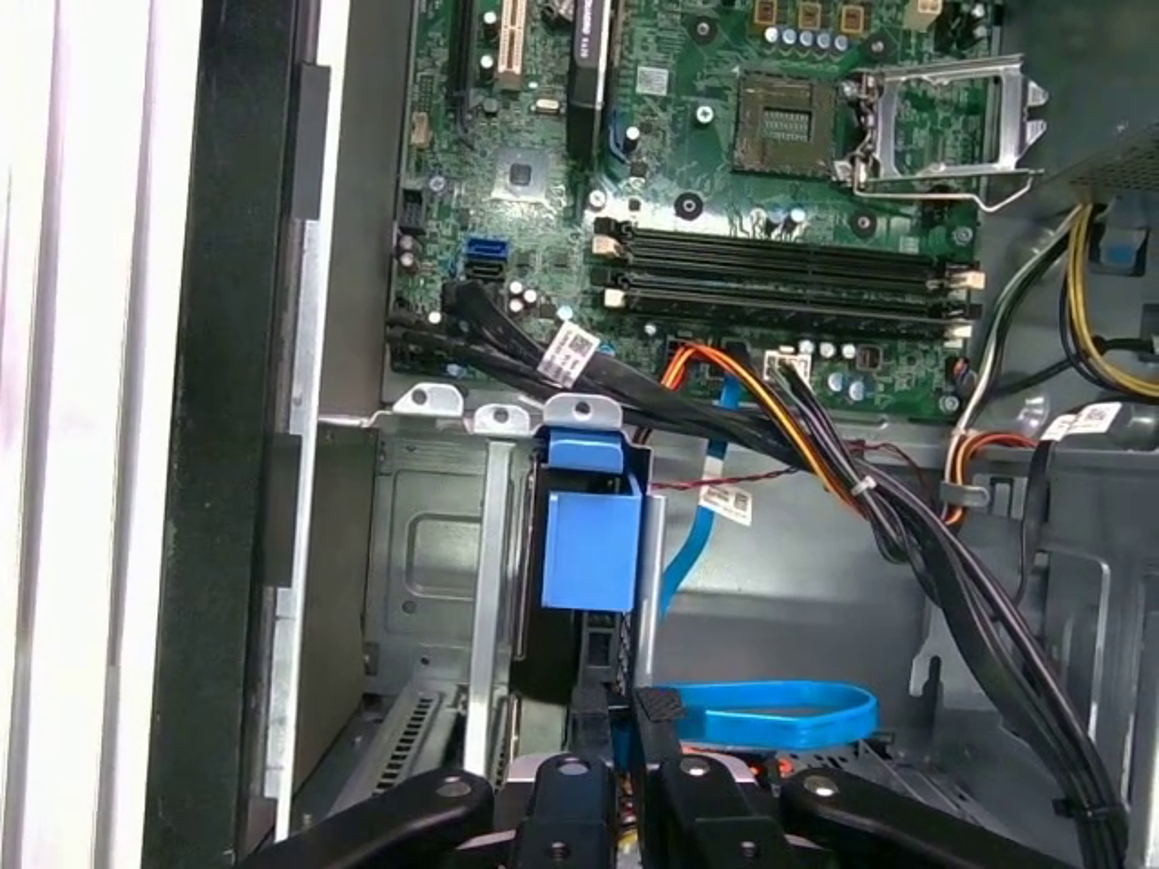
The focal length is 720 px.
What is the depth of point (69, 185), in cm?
31.4
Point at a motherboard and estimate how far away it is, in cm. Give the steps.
Position in the image: (638, 167)
Edge pixels: (401, 174), (976, 212)
Apparent span = √((976 - 401)² + (212 - 174)²) = 576 px
Physical span ≈ 24.7 cm
Distance from the camera = focal length · physical span / apparent span = 720 · 24.7 / 576 = 30.9 cm
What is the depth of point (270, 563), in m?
0.148
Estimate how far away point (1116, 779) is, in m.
0.207
